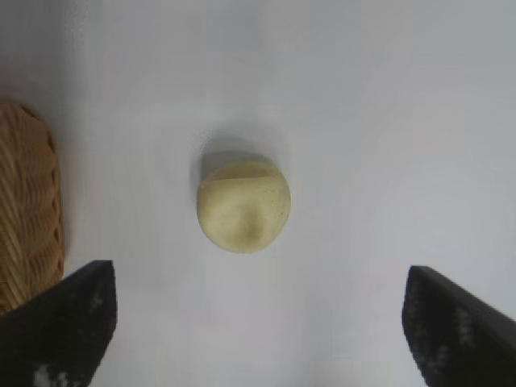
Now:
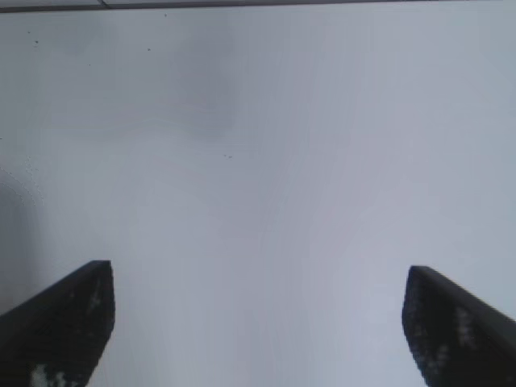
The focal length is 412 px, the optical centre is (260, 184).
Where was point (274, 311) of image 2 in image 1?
[311, 85]
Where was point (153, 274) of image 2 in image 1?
[179, 35]
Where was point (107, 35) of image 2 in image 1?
out of view
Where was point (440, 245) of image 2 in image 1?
out of view
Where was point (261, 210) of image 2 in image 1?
out of view
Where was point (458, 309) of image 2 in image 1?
on the gripper
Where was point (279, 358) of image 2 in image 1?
[313, 138]
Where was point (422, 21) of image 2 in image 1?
out of view
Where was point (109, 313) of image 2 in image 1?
on the gripper
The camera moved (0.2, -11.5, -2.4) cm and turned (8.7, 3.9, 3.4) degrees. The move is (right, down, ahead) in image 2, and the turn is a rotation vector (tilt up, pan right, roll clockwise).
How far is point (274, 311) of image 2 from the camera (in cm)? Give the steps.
Same point in image 1: (311, 85)
Lens distortion: small
With the camera's turn undone = (311, 85) rotated by (-8.7, -3.9, -3.4) degrees = (278, 148)
Shift in y = 148 − 311 = -163 px
Pixels from centre = 148 − 184 = -36 px
Depth = (focal length × move down − pixels from centre × move ahead) ÷ shift = (412 × (-11.5) − (-36) × (-2.4)) ÷ (-163) = (-4738 − 86.4) ÷ (-163) = -4824.4 ÷ (-163) = 29.6 cm
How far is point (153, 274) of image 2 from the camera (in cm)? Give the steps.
Same point in image 1: (179, 35)
Lens distortion: small
With the camera's turn undone = (179, 35) rotated by (-8.7, -3.9, -3.4) degrees = (147, 106)
Shift in y = 106 − 274 = -168 px
Pixels from centre = 106 − 184 = -78 px
Depth = (focal length × move down − pixels from centre × move ahead) ÷ shift = (412 × (-11.5) − (-78) × (-2.4)) ÷ (-168) = (-4738 − 187.2) ÷ (-168) = -4925.2 ÷ (-168) = 29.3 cm
